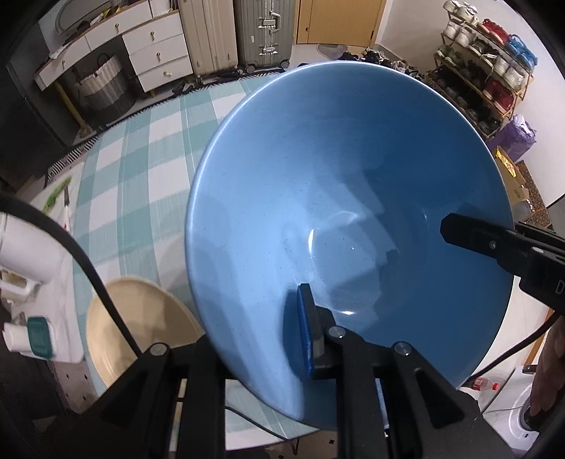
In the depth comparison of the spot at pixel [212, 70] and the spot at pixel [267, 411], the closer one is the spot at pixel [267, 411].
The spot at pixel [107, 319] lies at a distance from the spot at pixel [212, 70] of about 1.478 m.
Between the spot at pixel [222, 77] and the spot at pixel [107, 319], the one that lies farther from the camera is the spot at pixel [222, 77].
The range from the camera to the spot at pixel [305, 202] is 0.134 m.
